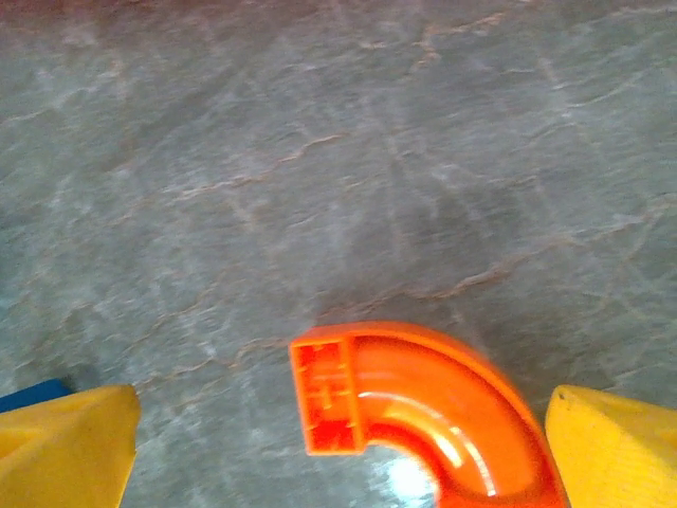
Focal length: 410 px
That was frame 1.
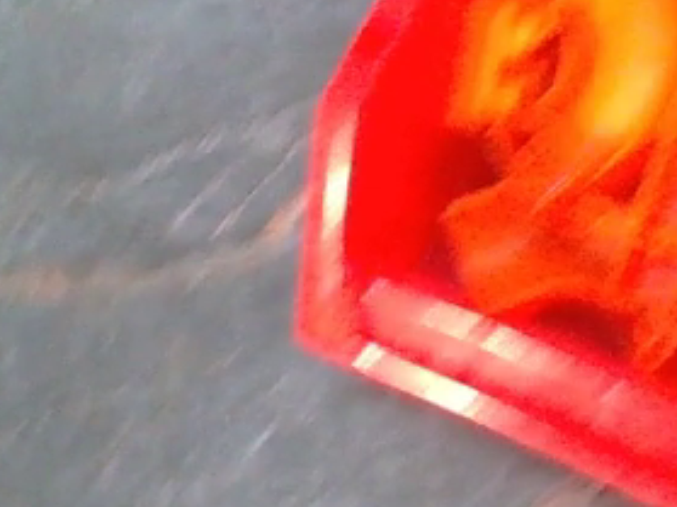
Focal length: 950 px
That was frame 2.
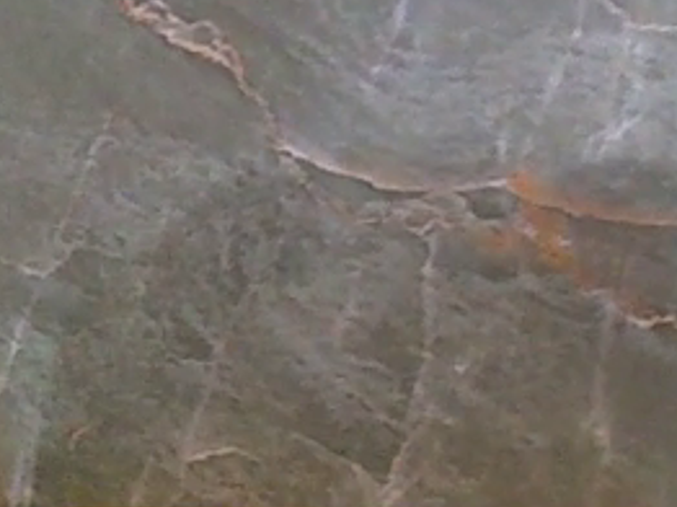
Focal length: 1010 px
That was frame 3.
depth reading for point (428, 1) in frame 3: 103 millimetres.
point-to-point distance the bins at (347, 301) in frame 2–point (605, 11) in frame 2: 97 millimetres.
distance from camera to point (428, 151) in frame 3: 103 millimetres.
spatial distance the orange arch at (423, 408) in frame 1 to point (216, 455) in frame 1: 79 millimetres.
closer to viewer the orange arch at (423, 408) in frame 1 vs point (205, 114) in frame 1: The orange arch at (423, 408) in frame 1.
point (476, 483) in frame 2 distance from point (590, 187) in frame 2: 81 millimetres.
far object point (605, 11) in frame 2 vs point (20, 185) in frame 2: Point (20, 185) in frame 2.
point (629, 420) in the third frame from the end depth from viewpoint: 73 millimetres.
